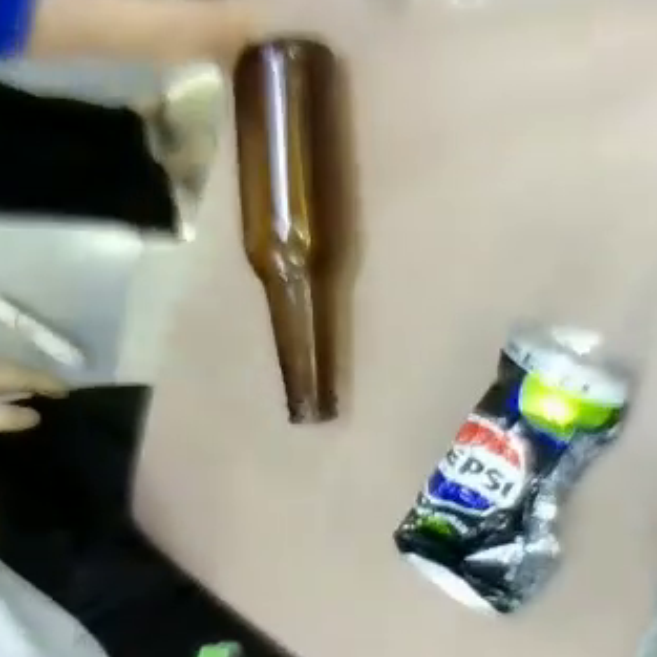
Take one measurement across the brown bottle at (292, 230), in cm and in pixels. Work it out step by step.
Actual size ≈ 4.6 cm
Edge pixels: (244, 232), (339, 229)
Size in the image = sqrt((339 - 244)^2 + (232 - 229)^2) = 95 px
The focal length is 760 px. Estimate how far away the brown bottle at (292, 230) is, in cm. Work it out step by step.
Depth = focal length * actual size / size in the image = 760 * 4.6 / 95 = 36.8 cm
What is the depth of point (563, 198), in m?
0.313
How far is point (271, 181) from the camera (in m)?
0.349
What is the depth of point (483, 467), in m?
0.312
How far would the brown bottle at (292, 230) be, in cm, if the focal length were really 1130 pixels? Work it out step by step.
Depth = focal length * actual size / size in the image = 1130 * 4.6 / 95 = 54.7 cm
